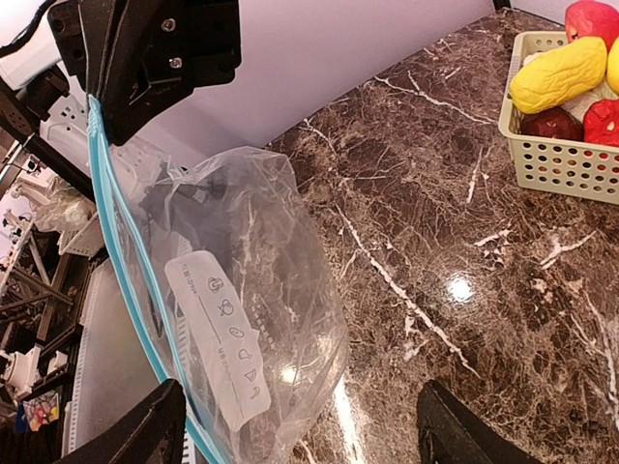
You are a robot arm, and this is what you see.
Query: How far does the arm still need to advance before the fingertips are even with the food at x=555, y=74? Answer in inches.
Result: 7.5
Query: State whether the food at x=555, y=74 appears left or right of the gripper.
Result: right
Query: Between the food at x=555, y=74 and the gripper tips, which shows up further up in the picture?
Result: the food at x=555, y=74
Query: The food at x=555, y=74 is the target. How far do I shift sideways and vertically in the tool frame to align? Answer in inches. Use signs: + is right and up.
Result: (8.9, 4.9)
